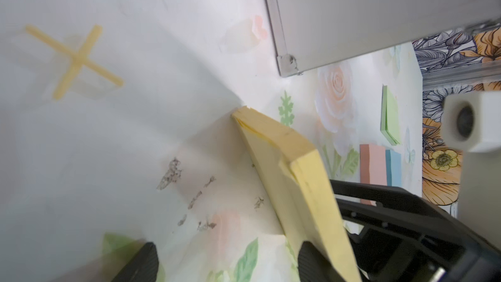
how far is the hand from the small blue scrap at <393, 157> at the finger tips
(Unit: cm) 38.8 cm
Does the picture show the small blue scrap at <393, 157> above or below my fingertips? above
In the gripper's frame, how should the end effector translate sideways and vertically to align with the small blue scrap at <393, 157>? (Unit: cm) right by 28.0 cm and down by 10.9 cm
